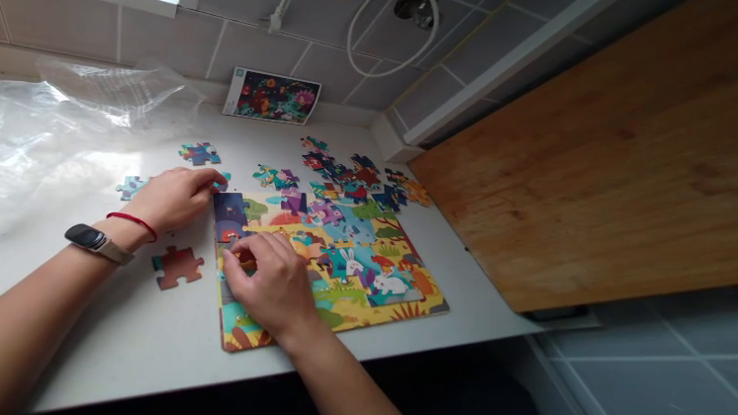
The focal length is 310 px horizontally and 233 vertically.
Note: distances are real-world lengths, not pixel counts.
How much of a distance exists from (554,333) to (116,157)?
0.750 metres

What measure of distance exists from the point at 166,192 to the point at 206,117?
0.282 metres

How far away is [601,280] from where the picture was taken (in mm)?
535

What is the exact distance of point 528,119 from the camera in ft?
1.852

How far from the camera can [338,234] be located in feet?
1.639

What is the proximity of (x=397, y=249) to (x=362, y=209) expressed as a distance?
0.092 m

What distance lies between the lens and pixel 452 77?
60.2 cm

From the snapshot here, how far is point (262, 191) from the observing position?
1.516 feet

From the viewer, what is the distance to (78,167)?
323 mm

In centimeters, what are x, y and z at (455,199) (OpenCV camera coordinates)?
(15.2, -2.9, 66.0)

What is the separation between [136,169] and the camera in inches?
14.25

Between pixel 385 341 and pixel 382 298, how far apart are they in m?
0.057

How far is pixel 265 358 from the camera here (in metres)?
0.357

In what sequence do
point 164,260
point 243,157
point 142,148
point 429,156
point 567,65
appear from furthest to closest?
point 429,156 > point 567,65 > point 243,157 > point 142,148 > point 164,260

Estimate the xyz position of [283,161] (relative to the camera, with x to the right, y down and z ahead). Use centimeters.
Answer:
(-14.5, -10.1, 52.2)

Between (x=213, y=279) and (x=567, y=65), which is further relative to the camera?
(x=567, y=65)

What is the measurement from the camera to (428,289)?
0.532m

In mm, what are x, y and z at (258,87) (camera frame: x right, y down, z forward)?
(-192, -286, 493)

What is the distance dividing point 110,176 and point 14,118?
14.2 cm

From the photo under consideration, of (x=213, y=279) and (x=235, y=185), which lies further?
(x=235, y=185)

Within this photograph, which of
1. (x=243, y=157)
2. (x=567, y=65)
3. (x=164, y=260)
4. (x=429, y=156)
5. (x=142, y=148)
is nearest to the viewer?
(x=164, y=260)

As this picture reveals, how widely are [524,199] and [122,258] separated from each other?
0.562 m
